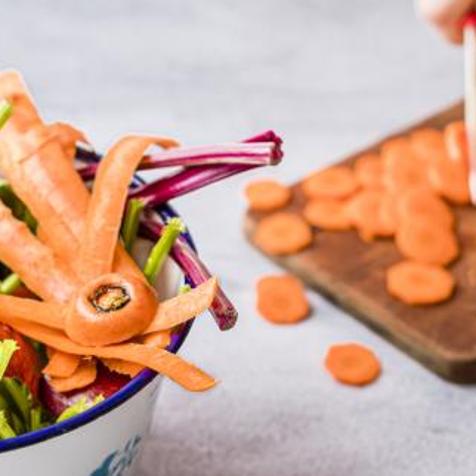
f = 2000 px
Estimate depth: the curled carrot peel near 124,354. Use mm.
Roughly 656 millimetres.
